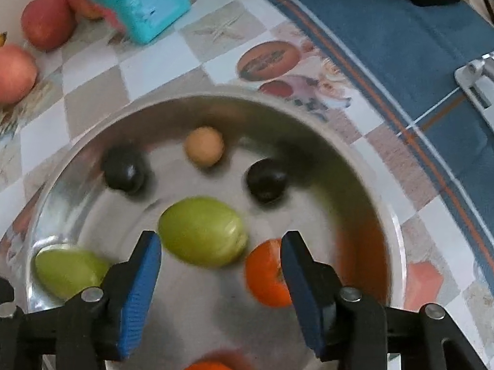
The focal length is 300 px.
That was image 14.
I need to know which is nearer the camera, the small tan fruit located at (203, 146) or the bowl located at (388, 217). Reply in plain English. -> Weighing the small tan fruit located at (203, 146) against the bowl located at (388, 217) for camera distance, the nearer is the bowl.
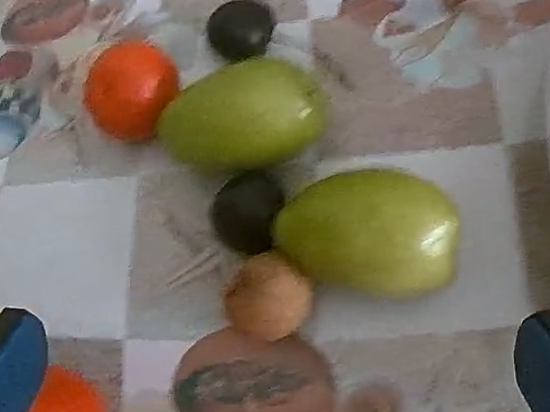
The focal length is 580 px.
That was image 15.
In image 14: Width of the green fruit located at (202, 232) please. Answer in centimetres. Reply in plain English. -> From the image, the width of the green fruit located at (202, 232) is estimated at 5.0 cm.
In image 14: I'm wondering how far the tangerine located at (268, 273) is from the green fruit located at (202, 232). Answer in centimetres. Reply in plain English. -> The vector from the green fruit located at (202, 232) to the tangerine located at (268, 273) has a length of 3.9 cm.
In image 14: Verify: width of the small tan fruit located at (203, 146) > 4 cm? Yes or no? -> no
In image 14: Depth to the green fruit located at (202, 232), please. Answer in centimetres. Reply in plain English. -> The estimated depth of the green fruit located at (202, 232) from the camera is 14.7 cm.
